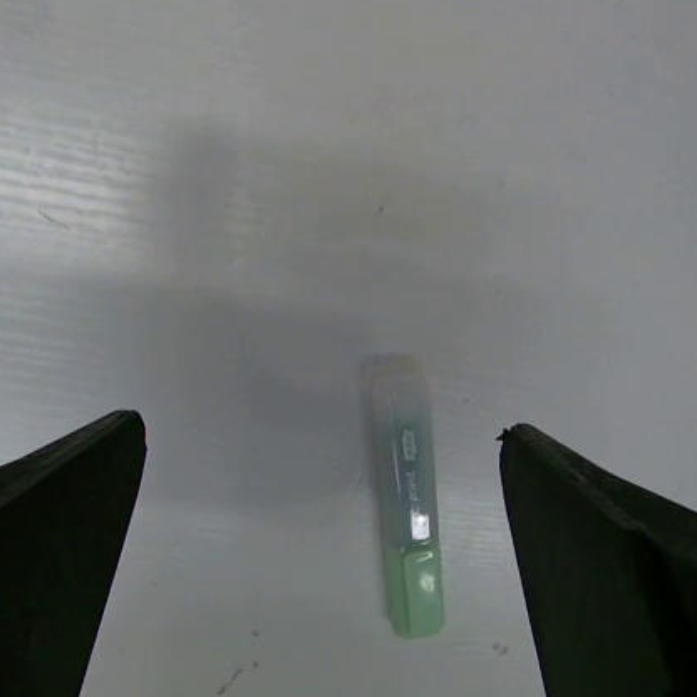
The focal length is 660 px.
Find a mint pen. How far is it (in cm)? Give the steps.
Position in the image: (399, 401)
Edges: (395, 355), (415, 636)
Size in the image = sqrt((415 - 395)^2 + (636 - 355)^2) = 282 px
Real size: about 12.0 cm
Distance from the camera = focal length * real size / size in the image = 660 * 12.0 / 282 = 28.1 cm
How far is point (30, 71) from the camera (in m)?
0.211
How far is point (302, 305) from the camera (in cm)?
24.9
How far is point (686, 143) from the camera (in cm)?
27.3
